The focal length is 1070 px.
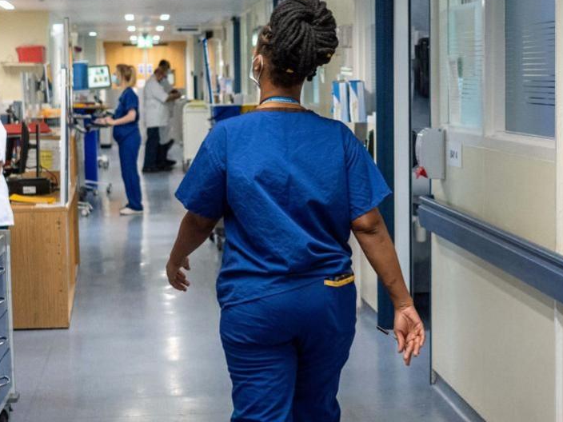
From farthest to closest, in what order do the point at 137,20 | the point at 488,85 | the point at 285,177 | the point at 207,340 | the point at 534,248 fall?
the point at 137,20
the point at 207,340
the point at 488,85
the point at 534,248
the point at 285,177

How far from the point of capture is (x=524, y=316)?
3542 millimetres

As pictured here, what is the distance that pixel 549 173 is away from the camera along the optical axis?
3245 mm

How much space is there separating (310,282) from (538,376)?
3.93 ft

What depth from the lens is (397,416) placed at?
4.39 meters

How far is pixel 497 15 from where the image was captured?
388 cm

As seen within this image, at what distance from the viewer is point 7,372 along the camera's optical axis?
4.20 meters

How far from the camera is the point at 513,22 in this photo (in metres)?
3.78

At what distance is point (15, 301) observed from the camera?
238 inches

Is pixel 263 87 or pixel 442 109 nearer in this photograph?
pixel 263 87

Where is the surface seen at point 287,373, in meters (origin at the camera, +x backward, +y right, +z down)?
(-2.61, 0.01, 0.40)

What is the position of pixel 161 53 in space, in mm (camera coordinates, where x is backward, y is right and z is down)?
(-34871, -3908, -5137)

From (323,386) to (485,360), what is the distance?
4.77 ft

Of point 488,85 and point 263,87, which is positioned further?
point 488,85

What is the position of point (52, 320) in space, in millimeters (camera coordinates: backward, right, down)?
(-6106, -1311, 629)

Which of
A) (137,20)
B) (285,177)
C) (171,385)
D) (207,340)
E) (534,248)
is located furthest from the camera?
(137,20)

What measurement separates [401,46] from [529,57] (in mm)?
2181

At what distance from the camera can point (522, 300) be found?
140 inches

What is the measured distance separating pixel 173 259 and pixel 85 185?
10764mm

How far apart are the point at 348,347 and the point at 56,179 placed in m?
5.25

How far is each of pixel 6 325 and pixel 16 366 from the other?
115 centimetres

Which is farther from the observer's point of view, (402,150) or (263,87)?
(402,150)

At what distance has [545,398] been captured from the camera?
3358 millimetres
